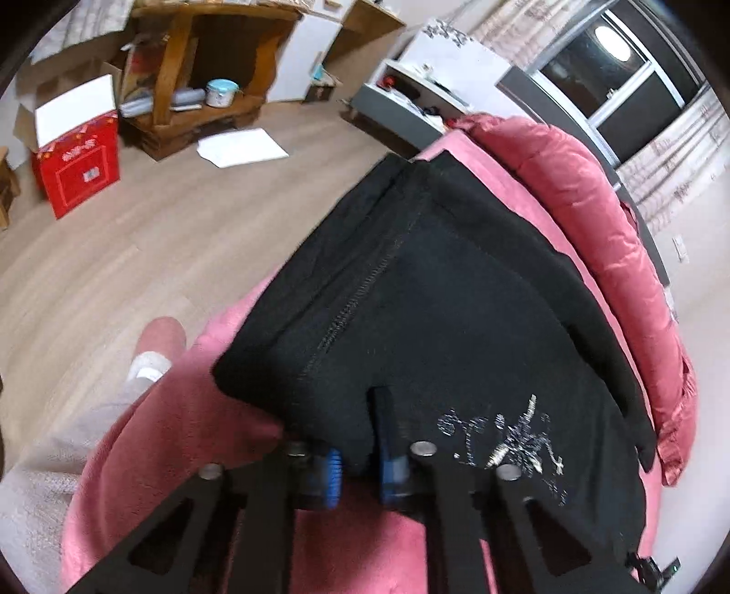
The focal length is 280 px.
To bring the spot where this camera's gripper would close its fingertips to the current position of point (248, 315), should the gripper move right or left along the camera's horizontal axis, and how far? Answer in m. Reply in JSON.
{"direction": "left", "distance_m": 0.049}

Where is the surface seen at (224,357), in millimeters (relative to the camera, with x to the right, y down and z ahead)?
(-56, 16, 107)

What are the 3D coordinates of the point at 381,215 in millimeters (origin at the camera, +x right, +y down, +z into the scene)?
(15, -69, 179)

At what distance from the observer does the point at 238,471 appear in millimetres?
69

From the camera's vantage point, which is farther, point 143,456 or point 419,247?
point 419,247

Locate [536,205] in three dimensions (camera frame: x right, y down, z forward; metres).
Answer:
(0.360, -0.228, 0.451)

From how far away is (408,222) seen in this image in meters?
0.184

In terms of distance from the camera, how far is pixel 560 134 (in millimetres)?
387

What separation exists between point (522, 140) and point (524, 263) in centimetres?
43.8

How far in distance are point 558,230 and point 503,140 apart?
0.733 feet

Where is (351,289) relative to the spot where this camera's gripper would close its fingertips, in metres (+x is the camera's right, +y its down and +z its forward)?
(-0.003, -0.049, 0.009)

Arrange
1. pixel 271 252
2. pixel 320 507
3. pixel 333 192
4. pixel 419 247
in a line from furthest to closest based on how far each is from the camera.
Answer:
pixel 333 192
pixel 271 252
pixel 419 247
pixel 320 507

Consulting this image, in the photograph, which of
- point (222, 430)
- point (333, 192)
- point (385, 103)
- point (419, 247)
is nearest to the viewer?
point (222, 430)

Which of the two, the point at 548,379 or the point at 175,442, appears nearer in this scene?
the point at 175,442

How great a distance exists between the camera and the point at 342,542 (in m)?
0.085

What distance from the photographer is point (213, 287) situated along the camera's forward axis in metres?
0.591

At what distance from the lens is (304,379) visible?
0.107m

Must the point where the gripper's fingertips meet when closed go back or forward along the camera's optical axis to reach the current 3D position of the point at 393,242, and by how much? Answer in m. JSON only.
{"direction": "forward", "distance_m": 0.038}

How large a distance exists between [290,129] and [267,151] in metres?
0.263

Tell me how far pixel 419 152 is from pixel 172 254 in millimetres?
1372

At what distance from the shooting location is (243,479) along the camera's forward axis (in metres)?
0.066

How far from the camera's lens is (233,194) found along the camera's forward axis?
28.93 inches

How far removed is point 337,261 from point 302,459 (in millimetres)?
103

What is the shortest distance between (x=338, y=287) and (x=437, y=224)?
10.6cm

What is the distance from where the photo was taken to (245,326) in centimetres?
11.6

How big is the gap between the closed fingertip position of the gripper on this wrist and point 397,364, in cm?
2.3
